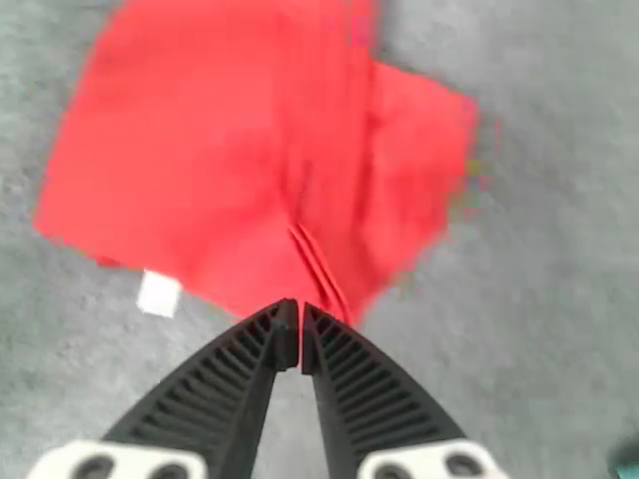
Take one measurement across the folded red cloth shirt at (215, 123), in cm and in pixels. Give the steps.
True size ≈ 18.6 cm
Opposite edges: (83, 73), (446, 212)
Size in pixels = √((446 − 83)² + (212 − 73)²) = 389 px
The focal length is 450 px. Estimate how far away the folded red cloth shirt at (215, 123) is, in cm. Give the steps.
Distance = focal length × true size / size in pixels = 450 × 18.6 / 389 = 21.5 cm
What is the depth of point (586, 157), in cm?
23.4
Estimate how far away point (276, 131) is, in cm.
21.1
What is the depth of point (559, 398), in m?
0.247
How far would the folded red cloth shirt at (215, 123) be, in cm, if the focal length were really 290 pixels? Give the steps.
Distance = focal length × true size / size in pixels = 290 × 18.6 / 389 = 13.9 cm
